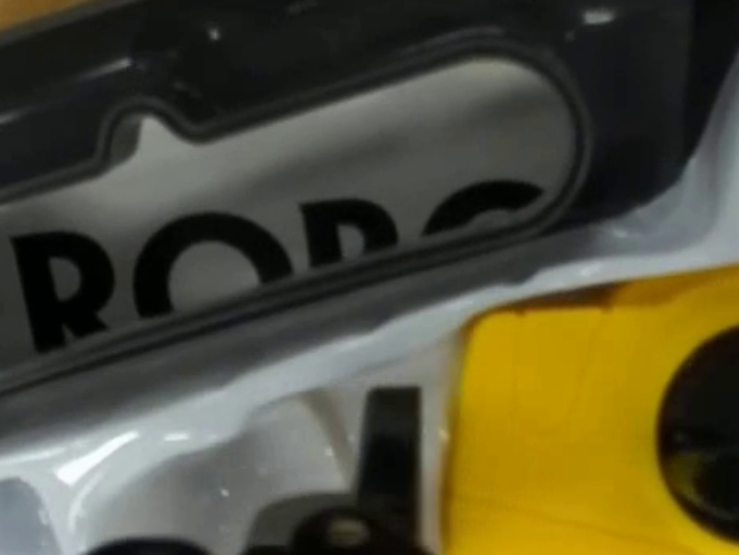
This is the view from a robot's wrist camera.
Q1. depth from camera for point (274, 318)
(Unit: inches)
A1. approximately 6.7 in

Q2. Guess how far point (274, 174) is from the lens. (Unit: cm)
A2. approximately 19.7 cm

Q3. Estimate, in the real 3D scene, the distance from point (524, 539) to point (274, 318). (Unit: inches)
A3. approximately 1.9 in

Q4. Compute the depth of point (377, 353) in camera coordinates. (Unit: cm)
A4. approximately 16.4 cm

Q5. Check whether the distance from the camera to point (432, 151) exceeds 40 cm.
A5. no

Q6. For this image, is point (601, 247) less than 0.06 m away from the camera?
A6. no

